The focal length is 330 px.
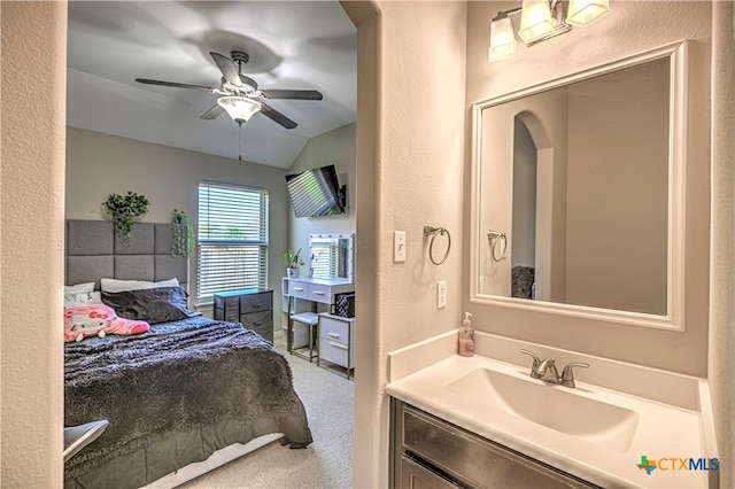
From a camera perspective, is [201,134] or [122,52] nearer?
[122,52]

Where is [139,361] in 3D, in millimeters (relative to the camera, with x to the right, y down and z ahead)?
(-1398, 715, 2025)

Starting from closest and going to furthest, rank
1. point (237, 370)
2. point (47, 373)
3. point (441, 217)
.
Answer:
point (47, 373)
point (441, 217)
point (237, 370)

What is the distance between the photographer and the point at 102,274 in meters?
3.36

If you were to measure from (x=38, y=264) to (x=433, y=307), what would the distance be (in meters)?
1.28

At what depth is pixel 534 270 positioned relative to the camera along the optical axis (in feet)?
4.90

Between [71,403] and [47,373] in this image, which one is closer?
[47,373]

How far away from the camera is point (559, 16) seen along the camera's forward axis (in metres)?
1.31

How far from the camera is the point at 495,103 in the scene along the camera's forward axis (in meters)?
1.56

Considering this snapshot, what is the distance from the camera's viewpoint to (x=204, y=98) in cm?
337

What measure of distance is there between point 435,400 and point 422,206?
0.75 meters

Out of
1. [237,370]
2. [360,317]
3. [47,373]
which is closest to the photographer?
[47,373]

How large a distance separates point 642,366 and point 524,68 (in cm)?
130

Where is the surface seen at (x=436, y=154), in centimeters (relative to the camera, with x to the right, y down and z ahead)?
(31, -40, 148)

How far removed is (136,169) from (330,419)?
3307 mm

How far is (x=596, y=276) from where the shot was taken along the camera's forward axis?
1326mm

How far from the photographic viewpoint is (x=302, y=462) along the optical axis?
85.2 inches

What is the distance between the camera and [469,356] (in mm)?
1549

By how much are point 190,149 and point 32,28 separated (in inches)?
156

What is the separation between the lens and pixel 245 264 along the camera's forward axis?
4543mm

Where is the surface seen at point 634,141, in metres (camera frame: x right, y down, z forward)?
(1.01, -0.39, 1.25)

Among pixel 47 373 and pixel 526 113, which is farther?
pixel 526 113

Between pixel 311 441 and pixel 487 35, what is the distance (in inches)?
106
